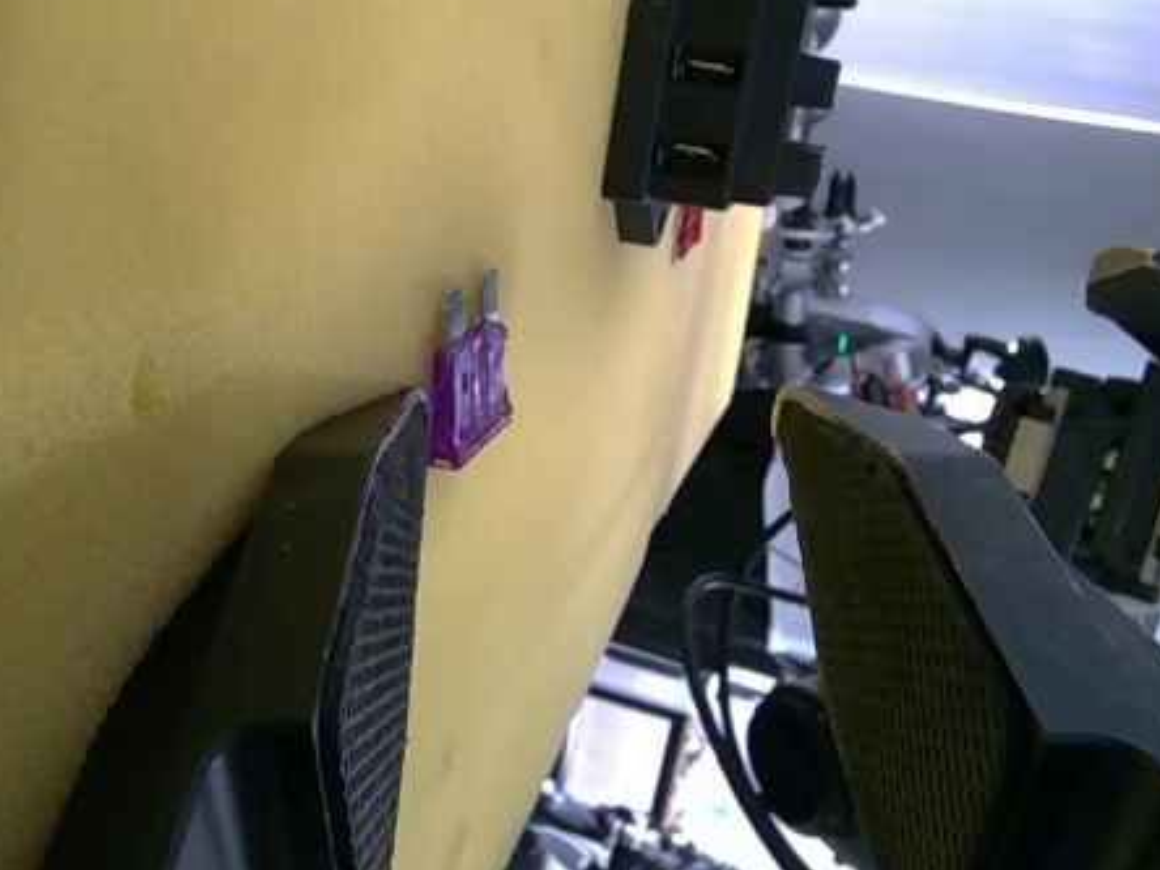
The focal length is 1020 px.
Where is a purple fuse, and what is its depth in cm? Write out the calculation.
Location: (471, 387)
Edges: (466, 292), (472, 459)
Size in pixels = sqrt((472 - 466)^2 + (459 - 292)^2) = 167 px
True size: about 2.0 cm
Depth = focal length * true size / size in pixels = 1020 * 2.0 / 167 = 12.2 cm
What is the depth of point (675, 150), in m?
0.186
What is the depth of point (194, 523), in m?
0.074
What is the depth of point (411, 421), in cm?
9.3
